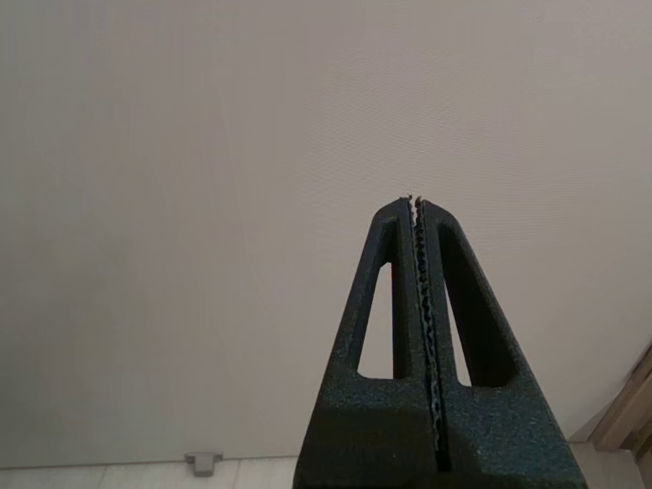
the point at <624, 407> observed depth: 73.4 cm.
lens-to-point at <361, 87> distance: 41.2 cm.
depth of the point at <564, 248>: 54.1 cm.
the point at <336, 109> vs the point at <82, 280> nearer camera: The point at <336, 109>.
